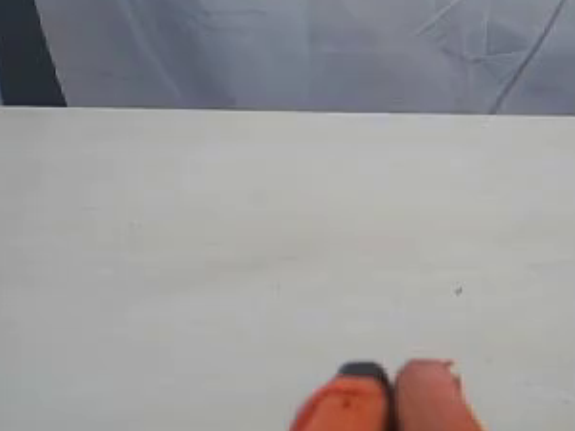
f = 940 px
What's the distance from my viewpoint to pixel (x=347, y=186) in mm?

592

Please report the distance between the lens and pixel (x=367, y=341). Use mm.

454

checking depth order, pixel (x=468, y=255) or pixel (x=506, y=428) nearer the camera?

pixel (x=506, y=428)

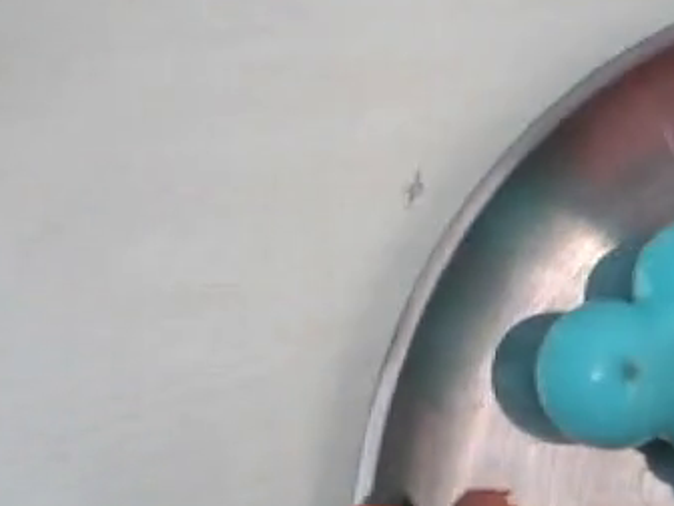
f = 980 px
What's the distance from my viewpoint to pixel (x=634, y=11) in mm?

233

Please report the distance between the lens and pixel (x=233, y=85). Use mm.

224

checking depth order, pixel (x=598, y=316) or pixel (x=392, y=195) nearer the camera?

pixel (x=598, y=316)

